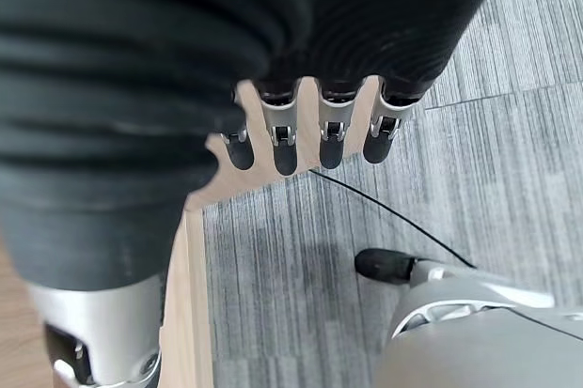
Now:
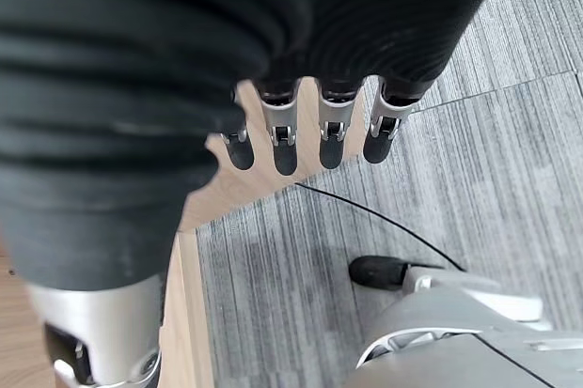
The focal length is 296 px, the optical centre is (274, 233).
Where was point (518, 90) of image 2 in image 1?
[537, 95]
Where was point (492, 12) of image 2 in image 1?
[517, 15]
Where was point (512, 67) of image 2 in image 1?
[533, 71]
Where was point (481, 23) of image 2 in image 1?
[506, 25]
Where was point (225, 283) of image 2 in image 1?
[229, 266]
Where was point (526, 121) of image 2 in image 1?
[542, 126]
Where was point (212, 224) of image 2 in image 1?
[219, 205]
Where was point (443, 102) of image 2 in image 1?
[461, 101]
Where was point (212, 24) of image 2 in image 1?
on the gripper
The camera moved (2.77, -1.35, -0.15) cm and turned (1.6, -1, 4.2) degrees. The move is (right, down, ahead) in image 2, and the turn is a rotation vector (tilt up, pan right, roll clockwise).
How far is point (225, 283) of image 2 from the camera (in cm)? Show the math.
Match in image 1: (229, 266)
Lens distortion: small
With the camera's turn undone = (229, 266) rotated by (-1.6, 1, -4.2) degrees = (237, 277)
Parallax in x = 237 - 225 = 12 px
Pixels from centre = 237 - 274 = -37 px
Depth = (focal length × move right - pixels from centre × move ahead) / parallax = (296 × 2.77 - (-37) × (-0.15)) / 12 = (819.92 - 5.55) / 12 = 814.37 / 12 = 67.9 cm
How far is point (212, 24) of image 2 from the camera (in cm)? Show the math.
Match in image 1: it moves with the camera, so can't triangulate
Depth ≈ 4.7 cm
